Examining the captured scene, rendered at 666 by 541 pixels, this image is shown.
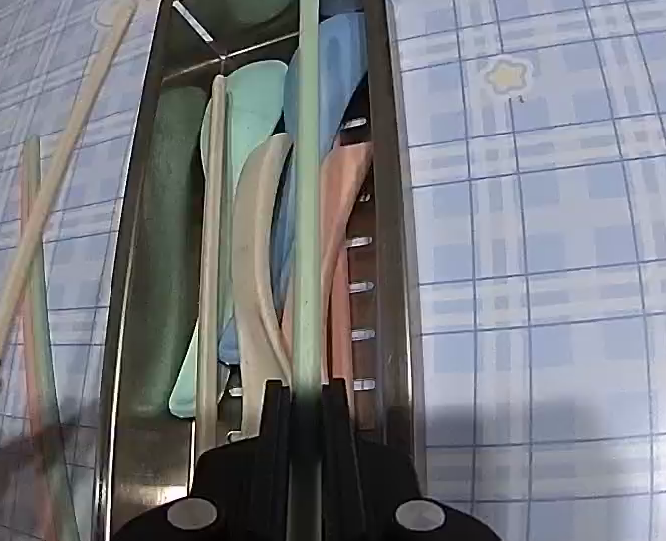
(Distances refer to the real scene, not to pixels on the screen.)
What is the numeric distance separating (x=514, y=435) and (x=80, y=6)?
35.1 cm

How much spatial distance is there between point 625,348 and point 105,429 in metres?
0.154

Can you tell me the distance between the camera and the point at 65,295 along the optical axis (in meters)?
0.254

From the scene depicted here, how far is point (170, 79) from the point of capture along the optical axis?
224 millimetres

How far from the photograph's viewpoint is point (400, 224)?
0.157 meters

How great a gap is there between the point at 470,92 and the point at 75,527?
221 mm

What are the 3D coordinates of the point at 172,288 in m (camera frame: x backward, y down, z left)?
(-0.204, 0.006, 0.055)

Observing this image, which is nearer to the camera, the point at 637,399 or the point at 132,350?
the point at 637,399

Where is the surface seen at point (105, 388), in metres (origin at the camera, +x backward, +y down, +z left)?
(-0.175, 0.036, 0.069)

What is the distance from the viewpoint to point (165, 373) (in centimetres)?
19.2

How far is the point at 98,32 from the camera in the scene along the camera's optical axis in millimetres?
321

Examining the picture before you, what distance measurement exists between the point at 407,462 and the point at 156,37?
198mm

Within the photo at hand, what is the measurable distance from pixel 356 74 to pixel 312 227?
0.286ft

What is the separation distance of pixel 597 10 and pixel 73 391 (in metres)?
0.255

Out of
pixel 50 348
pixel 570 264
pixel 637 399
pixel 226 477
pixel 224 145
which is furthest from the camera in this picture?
pixel 50 348

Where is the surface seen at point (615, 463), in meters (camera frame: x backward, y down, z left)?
(-0.151, 0.054, -0.078)

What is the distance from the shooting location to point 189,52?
238 mm

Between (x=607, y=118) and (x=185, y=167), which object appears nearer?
(x=607, y=118)

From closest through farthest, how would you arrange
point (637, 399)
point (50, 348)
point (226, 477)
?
point (226, 477)
point (637, 399)
point (50, 348)

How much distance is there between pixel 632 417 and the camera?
15.3 centimetres

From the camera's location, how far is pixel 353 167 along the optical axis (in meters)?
0.196

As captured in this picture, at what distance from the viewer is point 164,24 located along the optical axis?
0.229 m
